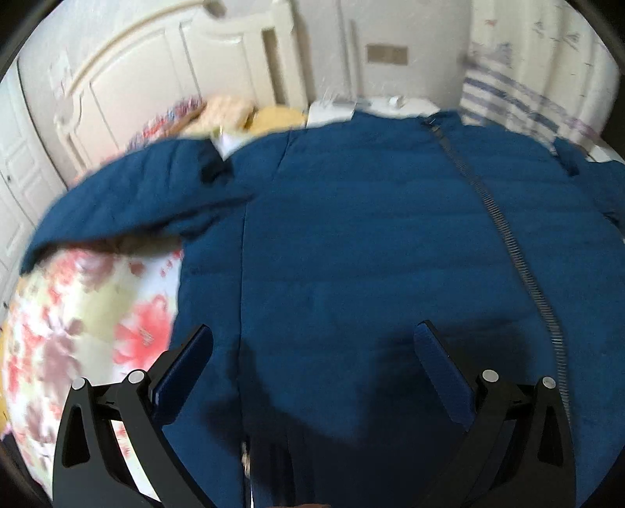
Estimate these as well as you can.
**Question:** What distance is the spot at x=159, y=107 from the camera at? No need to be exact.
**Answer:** About 858mm from the camera.

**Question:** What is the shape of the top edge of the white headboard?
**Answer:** Curved, like an arch

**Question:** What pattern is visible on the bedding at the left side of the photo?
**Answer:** The bedding has a floral pattern in pink and red tones on a pale background.

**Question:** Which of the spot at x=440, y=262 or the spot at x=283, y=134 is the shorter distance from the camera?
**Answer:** The spot at x=440, y=262 is closer to the camera.

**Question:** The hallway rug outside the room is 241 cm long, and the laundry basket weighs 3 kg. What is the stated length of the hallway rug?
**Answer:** The hallway rug is stated to be 241 cm long.

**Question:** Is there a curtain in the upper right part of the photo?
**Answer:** Yes, there is.

